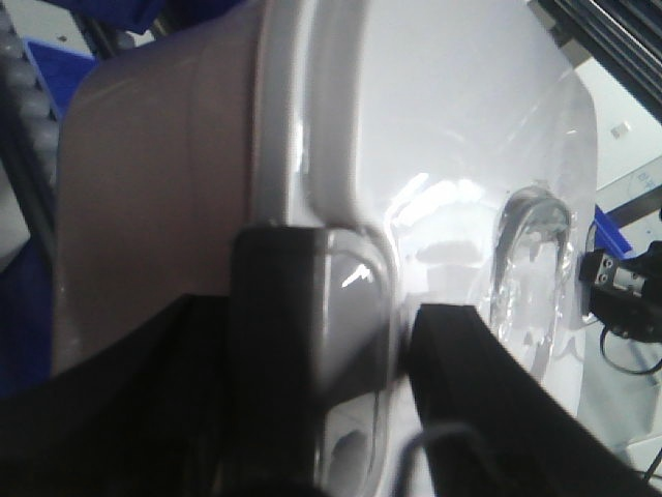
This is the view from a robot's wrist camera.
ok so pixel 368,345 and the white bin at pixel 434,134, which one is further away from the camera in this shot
the white bin at pixel 434,134

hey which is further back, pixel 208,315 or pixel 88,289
pixel 88,289

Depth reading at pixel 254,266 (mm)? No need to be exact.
roughly 92 millimetres

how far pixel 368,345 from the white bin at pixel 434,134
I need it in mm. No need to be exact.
roughly 55 millimetres

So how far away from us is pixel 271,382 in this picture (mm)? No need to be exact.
roughly 94 millimetres

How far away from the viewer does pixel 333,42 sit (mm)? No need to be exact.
roughly 103 millimetres

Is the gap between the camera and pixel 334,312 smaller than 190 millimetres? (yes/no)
yes

